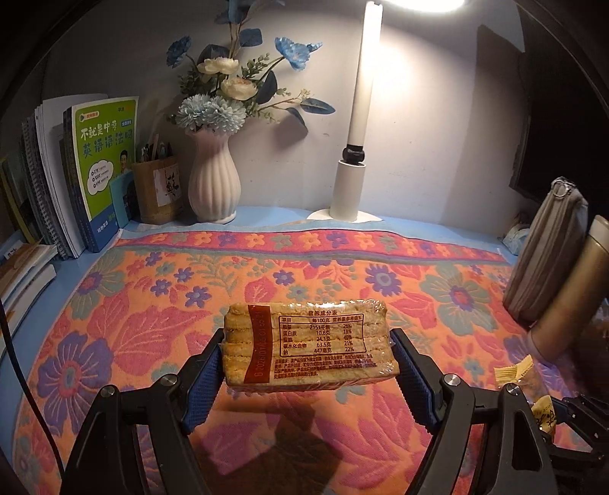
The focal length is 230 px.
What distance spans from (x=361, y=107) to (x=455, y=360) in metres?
0.35

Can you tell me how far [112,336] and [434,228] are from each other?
0.58 meters

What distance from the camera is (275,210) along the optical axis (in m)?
0.45

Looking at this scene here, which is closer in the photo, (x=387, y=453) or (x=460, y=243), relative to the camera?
(x=387, y=453)

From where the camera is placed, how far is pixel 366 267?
0.29 m

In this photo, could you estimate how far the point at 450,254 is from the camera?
34.1 centimetres

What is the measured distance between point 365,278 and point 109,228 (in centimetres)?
44.5

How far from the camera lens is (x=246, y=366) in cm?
8.2

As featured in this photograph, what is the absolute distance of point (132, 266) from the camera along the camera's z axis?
25.0 centimetres

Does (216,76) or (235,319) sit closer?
(235,319)

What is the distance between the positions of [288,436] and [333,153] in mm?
431

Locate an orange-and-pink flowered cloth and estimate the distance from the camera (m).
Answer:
[152, 327], 0.186 m

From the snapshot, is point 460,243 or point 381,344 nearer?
point 381,344

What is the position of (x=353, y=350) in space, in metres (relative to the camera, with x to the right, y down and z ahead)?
(0.019, 0.033, 0.089)

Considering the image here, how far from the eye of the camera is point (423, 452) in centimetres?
11.6

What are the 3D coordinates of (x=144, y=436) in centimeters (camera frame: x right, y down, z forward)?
(-11.6, 12.0, 10.5)

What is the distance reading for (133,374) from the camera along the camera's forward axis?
0.464 feet

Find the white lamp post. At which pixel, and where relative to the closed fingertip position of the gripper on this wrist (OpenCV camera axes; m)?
(352, 171), offset (0.073, -0.187, 0.212)

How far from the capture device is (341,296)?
0.25 meters
